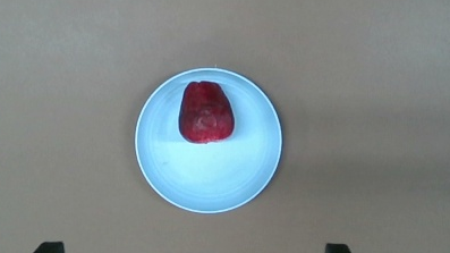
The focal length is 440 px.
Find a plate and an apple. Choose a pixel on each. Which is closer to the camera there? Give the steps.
Plate: at (210, 173), depth ~ 61.8 cm
Apple: at (205, 112), depth ~ 52.6 cm
Depths: 52.6 < 61.8
Closer to the camera: apple
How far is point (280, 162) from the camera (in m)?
0.63
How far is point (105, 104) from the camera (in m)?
0.61
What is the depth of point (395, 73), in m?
0.62
